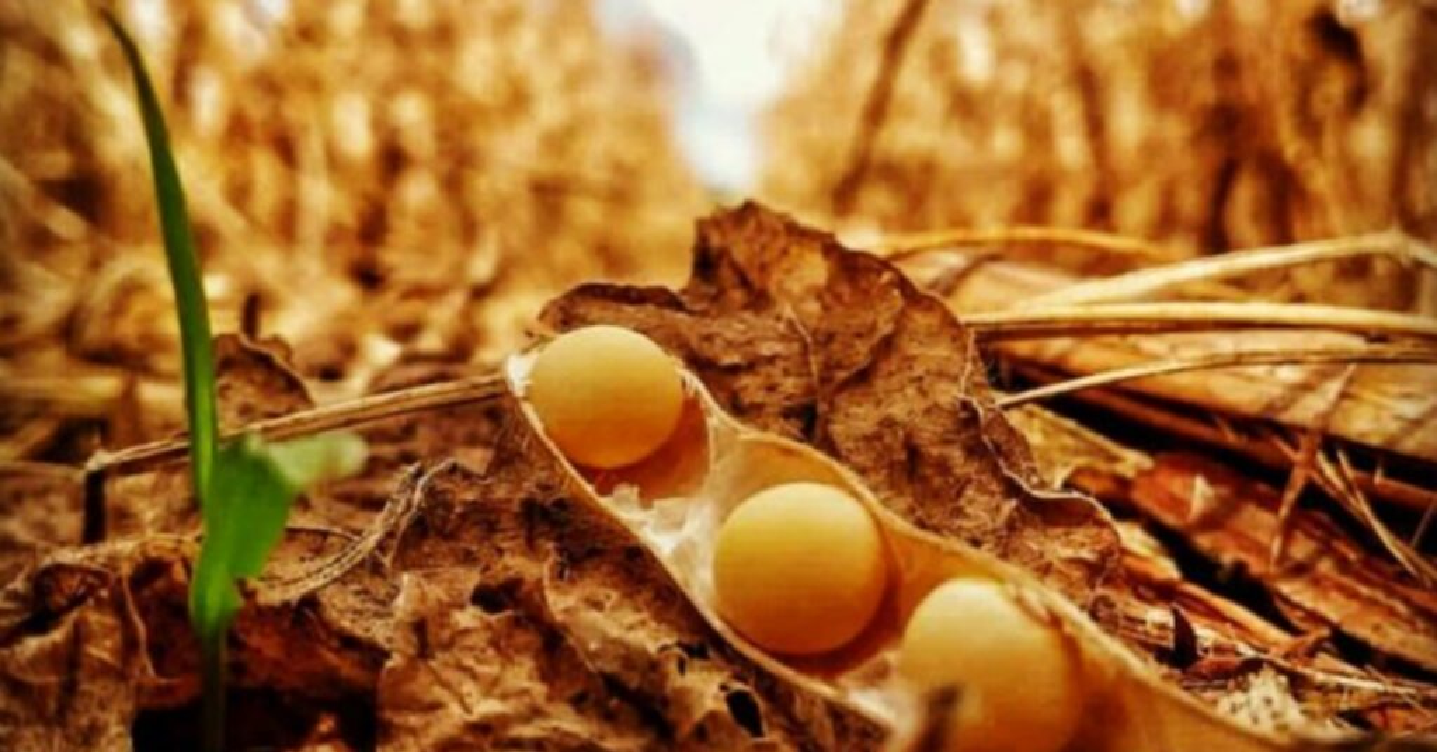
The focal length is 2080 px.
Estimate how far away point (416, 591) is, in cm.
8.4
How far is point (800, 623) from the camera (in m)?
0.079
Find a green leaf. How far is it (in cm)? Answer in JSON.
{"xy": [178, 274], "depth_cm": 8.5}
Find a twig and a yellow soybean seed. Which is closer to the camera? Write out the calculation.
Twig: pixel (284, 431), depth ≈ 10.1 cm
Yellow soybean seed: pixel (799, 568), depth ≈ 7.9 cm
Compare the depths: 7.9 < 10.1
Closer: yellow soybean seed
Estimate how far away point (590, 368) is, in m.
0.088
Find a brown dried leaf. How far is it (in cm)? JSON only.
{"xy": [859, 385], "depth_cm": 9.8}
